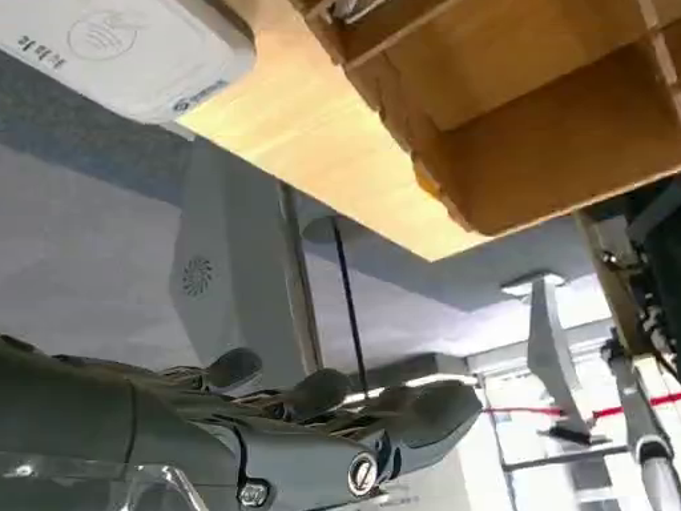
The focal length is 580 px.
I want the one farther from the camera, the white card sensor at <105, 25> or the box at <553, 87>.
box
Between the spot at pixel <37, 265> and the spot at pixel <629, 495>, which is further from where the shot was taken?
spot at pixel <629, 495>
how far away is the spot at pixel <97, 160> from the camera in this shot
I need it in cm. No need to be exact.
162
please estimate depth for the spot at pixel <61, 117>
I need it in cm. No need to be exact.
142
